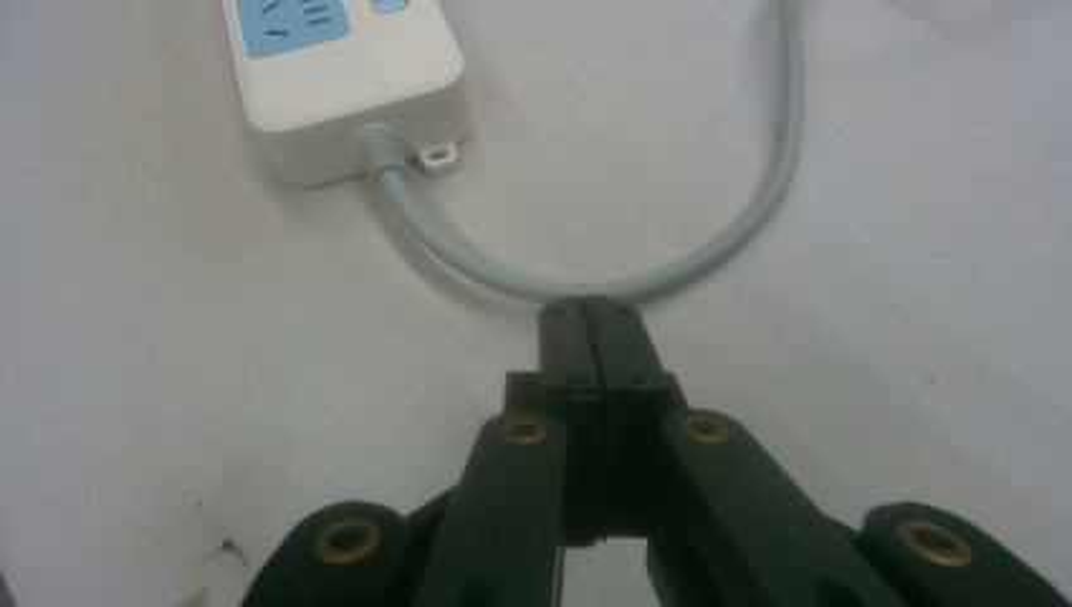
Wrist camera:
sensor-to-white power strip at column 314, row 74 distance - 17.5 cm
